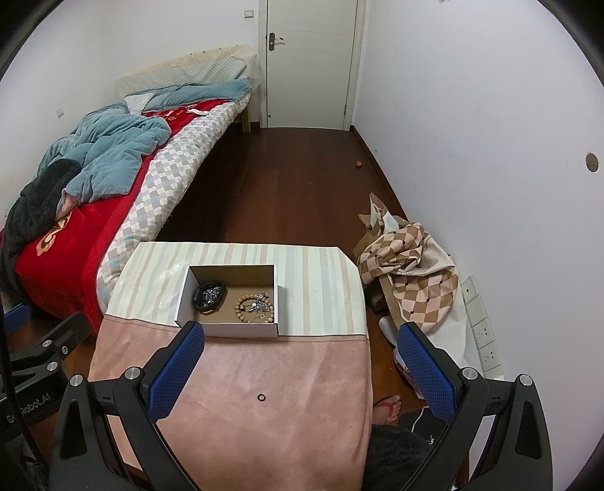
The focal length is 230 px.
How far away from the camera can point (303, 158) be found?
5.595 feet

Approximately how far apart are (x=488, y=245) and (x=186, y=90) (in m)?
2.220

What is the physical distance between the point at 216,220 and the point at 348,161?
1.129 metres

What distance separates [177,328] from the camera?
40.1 cm

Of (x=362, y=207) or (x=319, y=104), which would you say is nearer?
(x=362, y=207)

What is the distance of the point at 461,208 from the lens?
28.46 inches

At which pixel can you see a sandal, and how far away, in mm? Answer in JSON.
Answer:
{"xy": [391, 408], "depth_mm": 619}

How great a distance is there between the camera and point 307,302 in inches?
18.00

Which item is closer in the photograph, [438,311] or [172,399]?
[172,399]

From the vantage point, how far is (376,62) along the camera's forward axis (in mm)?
1240

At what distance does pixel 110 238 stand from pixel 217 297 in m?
0.383

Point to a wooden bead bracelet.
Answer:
[241, 303]

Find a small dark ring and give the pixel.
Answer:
[261, 397]

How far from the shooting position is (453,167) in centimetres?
73.9

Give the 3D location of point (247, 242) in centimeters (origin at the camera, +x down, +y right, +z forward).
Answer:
(-6.8, -26.3, 113.4)

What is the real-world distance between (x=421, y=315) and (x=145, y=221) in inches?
36.51

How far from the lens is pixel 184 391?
0.325 metres

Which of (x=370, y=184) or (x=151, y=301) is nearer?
(x=151, y=301)

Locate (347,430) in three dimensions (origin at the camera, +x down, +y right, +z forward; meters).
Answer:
(0.291, 0.078, 0.303)

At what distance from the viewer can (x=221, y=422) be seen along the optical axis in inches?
11.81
